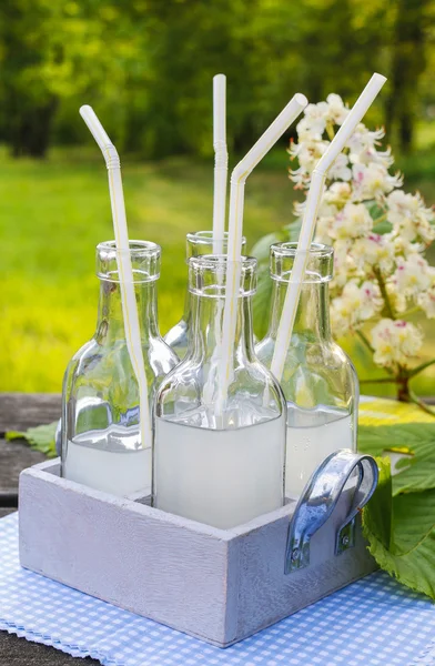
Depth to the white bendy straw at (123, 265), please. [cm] 81.2 cm
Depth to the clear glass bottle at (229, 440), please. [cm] 77.5 cm
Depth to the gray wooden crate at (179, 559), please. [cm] 77.3 cm
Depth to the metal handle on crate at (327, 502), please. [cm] 78.2 cm
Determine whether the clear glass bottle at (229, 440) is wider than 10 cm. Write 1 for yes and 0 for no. 0
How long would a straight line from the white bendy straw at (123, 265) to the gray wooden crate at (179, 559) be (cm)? 15.4 cm
